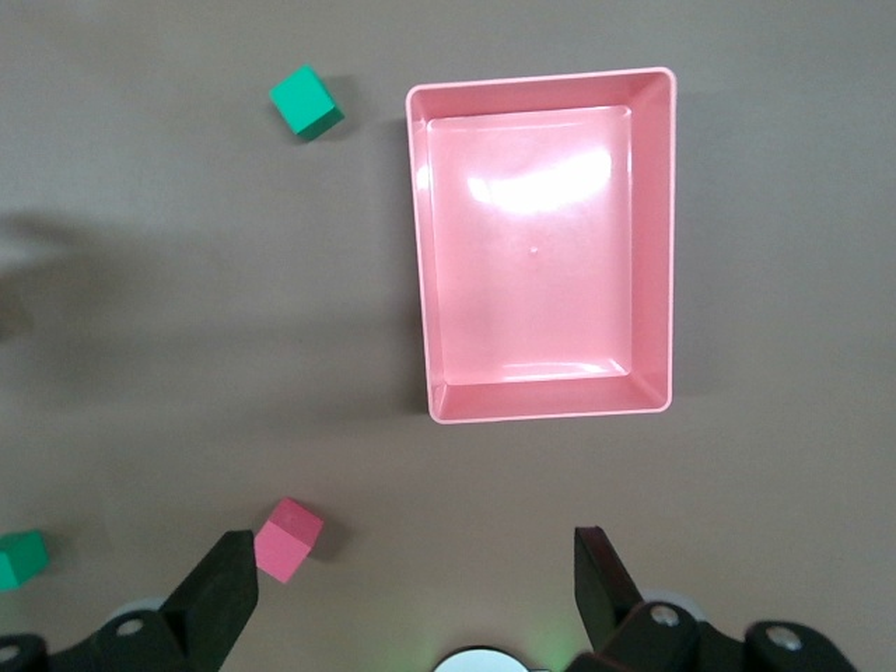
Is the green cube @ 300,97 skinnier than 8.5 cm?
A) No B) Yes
B)
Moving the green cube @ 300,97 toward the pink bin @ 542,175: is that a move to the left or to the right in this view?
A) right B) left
A)
